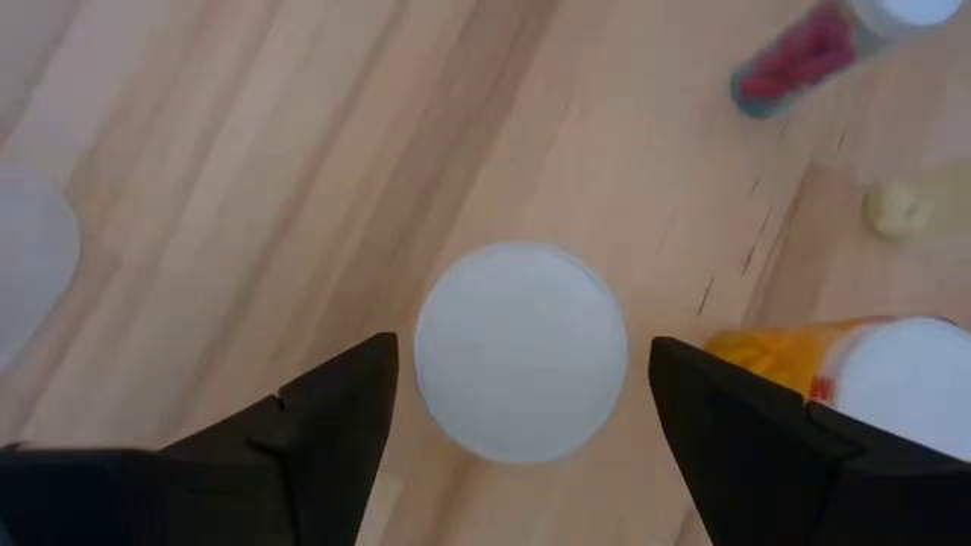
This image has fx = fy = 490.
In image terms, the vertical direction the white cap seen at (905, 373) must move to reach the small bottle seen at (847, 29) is up.
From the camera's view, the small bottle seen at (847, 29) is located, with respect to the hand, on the right.
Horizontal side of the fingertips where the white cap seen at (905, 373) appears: right
